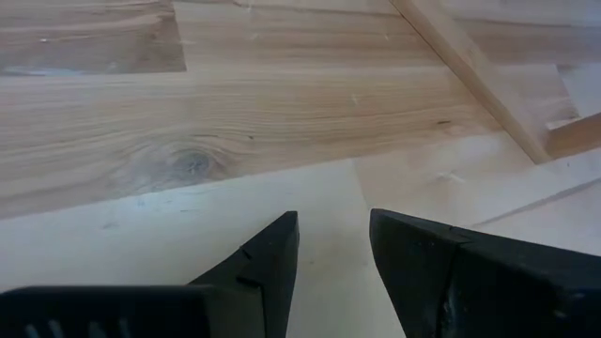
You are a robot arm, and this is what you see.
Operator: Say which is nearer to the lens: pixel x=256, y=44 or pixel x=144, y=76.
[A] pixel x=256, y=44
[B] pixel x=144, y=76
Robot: [B]
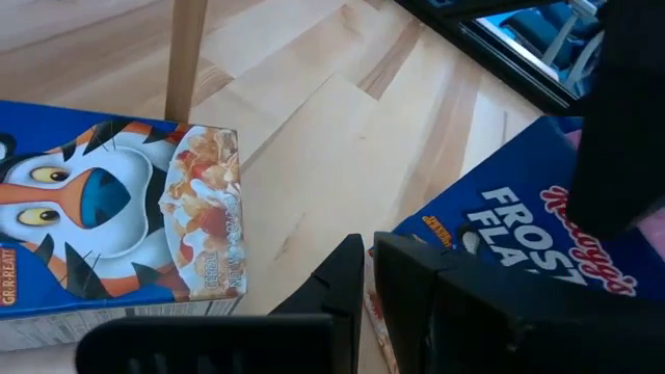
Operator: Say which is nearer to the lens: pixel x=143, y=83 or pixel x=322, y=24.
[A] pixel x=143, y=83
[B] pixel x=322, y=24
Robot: [A]
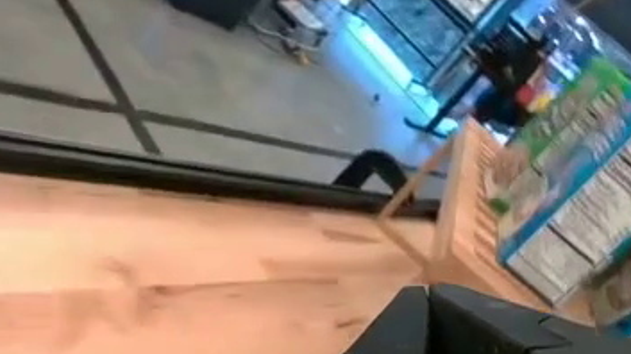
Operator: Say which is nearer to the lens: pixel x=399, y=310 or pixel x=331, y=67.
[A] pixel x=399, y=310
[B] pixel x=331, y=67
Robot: [A]
